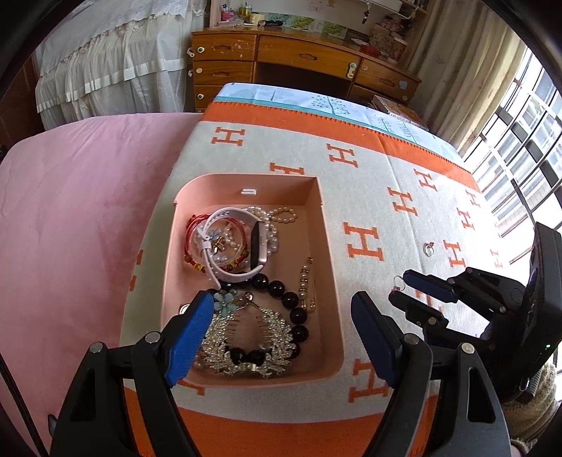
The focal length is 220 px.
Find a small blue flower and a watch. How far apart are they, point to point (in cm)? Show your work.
Small blue flower: pixel (223, 303), depth: about 16.1 cm
Watch: pixel (258, 243), depth: about 17.6 cm
Difference in the image plane: about 5.5 cm
Depth difference = 17.6 - 16.1 = 1.5 cm
Total distance = sqrt(difference in the image plane^2 + depth difference^2) = sqrt(5.5^2 + 1.5^2) = 5.7 cm
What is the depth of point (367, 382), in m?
0.16
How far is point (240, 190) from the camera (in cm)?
20.9
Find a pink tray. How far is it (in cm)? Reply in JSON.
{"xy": [303, 238], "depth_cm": 22.0}
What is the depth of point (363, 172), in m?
0.29
